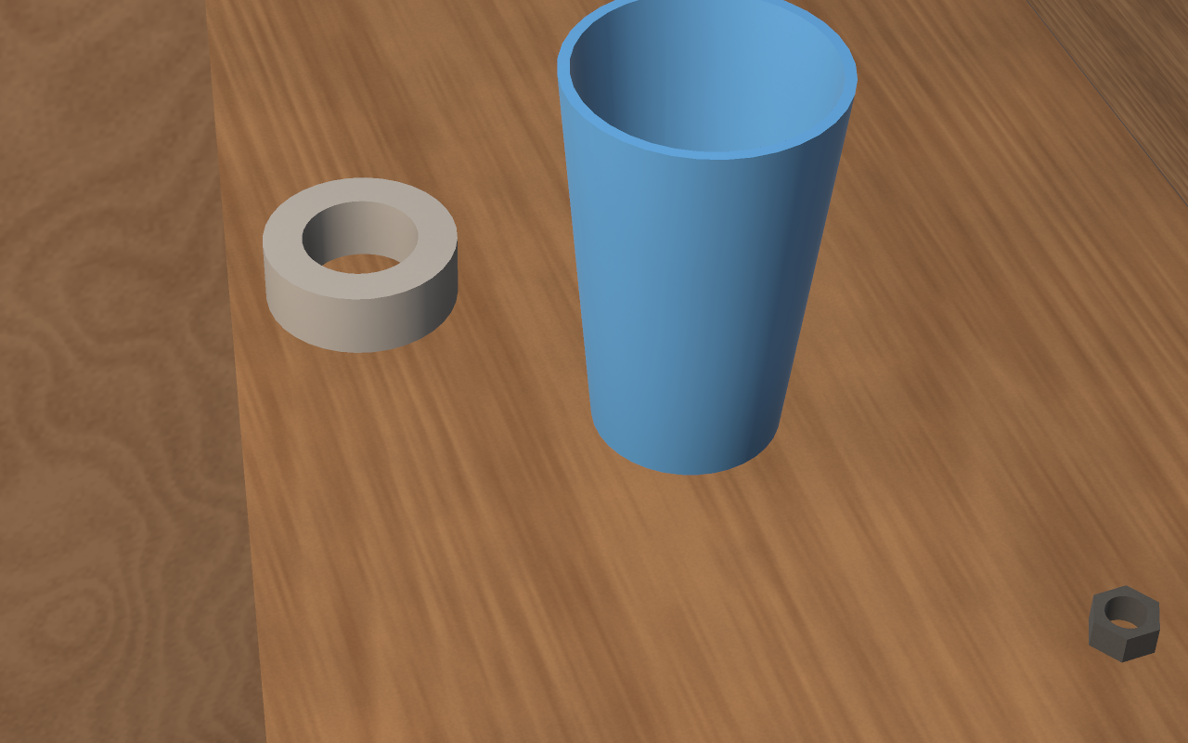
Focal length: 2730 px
The cup at x=698, y=223 from the nut at x=1129, y=611, distance, in cm?
14.6
distance from camera to the cup at x=698, y=223, in cm?
64.6
Is distance camera to the nut at x=1129, y=611 smaller than 50 cm?
no
Estimate the true distance between the point at x=1108, y=416 and the point at x=767, y=166. Report lengths in cm.
15.1
How far back from the lens is the point at x=651, y=685, in cm?
65.7
Report the depth difference of the point at x=1108, y=416 with respect to the point at x=164, y=478. Report lengths in cm.
18.9
